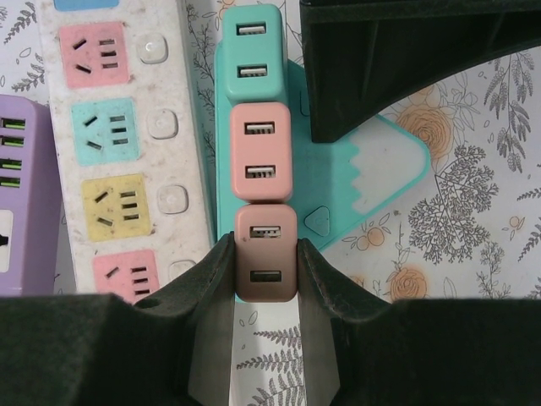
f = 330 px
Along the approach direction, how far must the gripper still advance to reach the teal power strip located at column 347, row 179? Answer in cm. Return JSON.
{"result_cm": 4.2}
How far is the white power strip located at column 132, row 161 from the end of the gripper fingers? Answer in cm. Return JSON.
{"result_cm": 9.2}
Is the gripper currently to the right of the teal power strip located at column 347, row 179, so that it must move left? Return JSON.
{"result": false}
